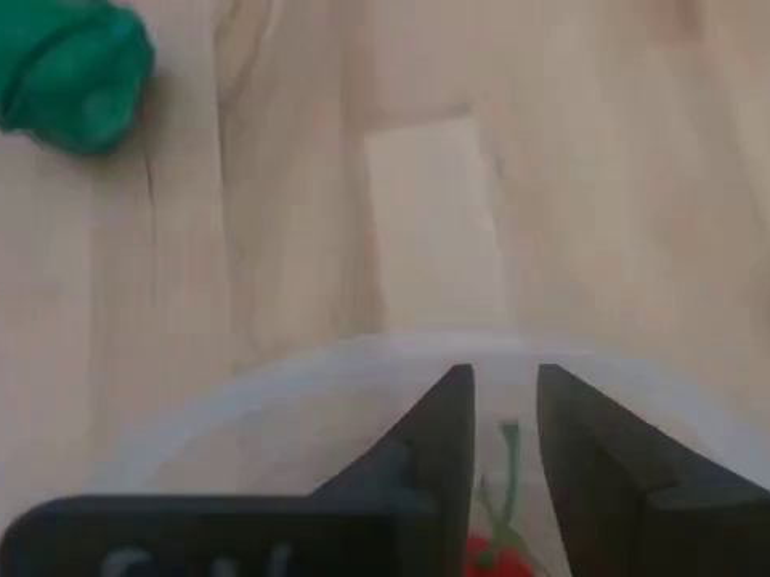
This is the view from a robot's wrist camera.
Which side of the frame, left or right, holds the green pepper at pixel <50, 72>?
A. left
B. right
A. left
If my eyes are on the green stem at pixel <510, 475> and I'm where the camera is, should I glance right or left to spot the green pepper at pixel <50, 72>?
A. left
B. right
A. left
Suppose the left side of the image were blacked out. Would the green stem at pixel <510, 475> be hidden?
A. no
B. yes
A. no
